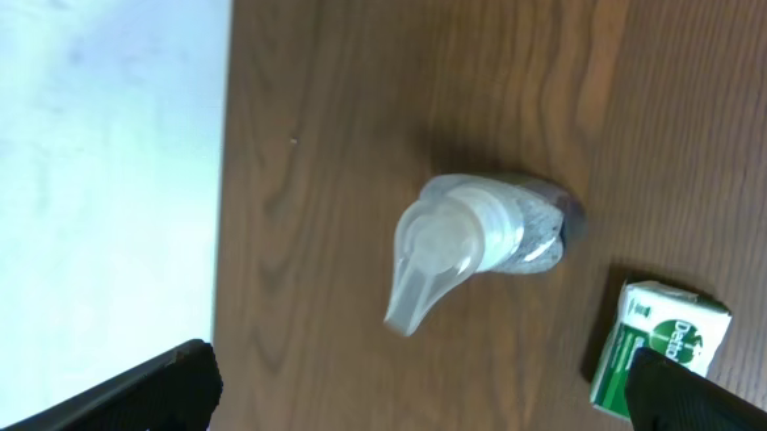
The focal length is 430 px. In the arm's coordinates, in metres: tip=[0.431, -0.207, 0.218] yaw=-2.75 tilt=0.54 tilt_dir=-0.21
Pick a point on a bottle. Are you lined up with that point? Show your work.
Bottle: at (497, 224)
Where the gripper would land: (532, 264)
Gap right in the image ≈ -0.010 m
Gap up in the image ≈ 0.024 m
Image right, in the arm's axes = (cos(yaw), sin(yaw)) = (cos(-2.75), sin(-2.75)) = (-0.924, -0.382)
Image up, in the arm's axes = (-sin(yaw), cos(yaw)) = (0.382, -0.924)
Move = gap right × image right + gap up × image up = -0.010 × (-0.924, -0.382) + 0.024 × (0.382, -0.924) = (0.018, -0.018) m
Goal = tip + move = (0.431, -0.207) + (0.018, -0.018) = (0.449, -0.225) m
Length of the move = √(0.018² + (-0.018)²) = 0.025 m
Lined up (within 0.02 m)? 0.025 ≥ 0.02, so no
